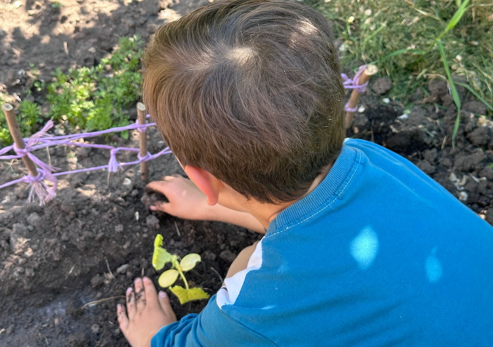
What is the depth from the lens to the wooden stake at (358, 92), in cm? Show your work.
Edges: (376, 65), (345, 127)
True span parallel to the image plane ≈ 12.3 cm
Apparent span = √((376 - 345)² + (127 - 65)²) = 69 px
Focal length ≈ 450 px
Distance from the camera = focal length · true span / apparent span = 450 · 12.3 / 69 = 80.2 cm
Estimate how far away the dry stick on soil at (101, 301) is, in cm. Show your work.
Edges: (80, 307), (122, 295)
True span parallel to the image plane ≈ 7.0 cm
Apparent span = √((122 - 80)² + (307 - 295)²) = 44 px
Distance from the camera = focal length · true span / apparent span = 450 · 7.0 / 44 = 71.6 cm
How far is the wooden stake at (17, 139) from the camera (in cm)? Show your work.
Edges: (5, 103), (33, 176)
True span parallel to the image plane ≈ 10.5 cm
Apparent span = √((33 - 5)² + (176 - 103)²) = 78 px
Distance from the camera = focal length · true span / apparent span = 450 · 10.5 / 78 = 60.6 cm
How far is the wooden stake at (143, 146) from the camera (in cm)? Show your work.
Edges: (141, 102), (145, 182)
True span parallel to the image plane ≈ 12.7 cm
Apparent span = √((145 - 141)² + (182 - 102)²) = 80 px
Distance from the camera = focal length · true span / apparent span = 450 · 12.7 / 80 = 71.4 cm
